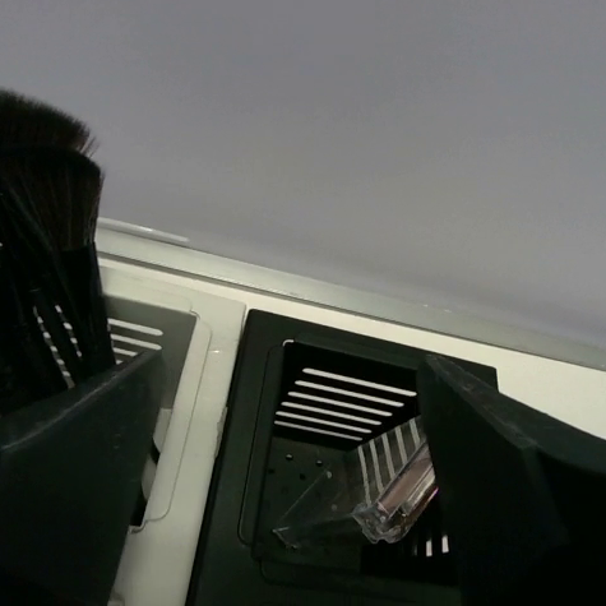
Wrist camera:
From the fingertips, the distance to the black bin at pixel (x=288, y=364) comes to 50 millimetres.
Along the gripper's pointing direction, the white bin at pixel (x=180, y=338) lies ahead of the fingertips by 32 millimetres.
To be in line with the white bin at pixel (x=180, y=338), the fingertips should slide 45 millimetres to the left.
